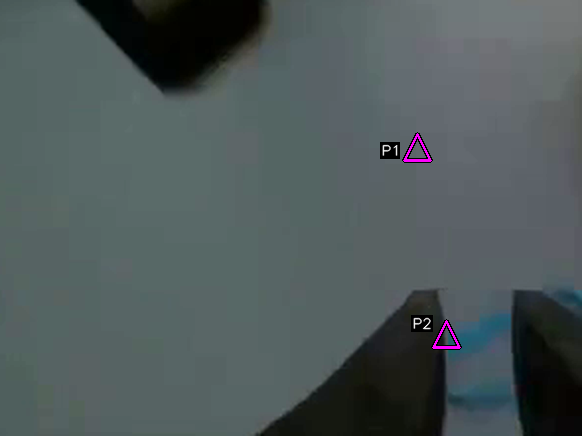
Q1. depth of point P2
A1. 23.6cm

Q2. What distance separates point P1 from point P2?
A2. 10.5cm

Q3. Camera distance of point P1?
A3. 30.5cm

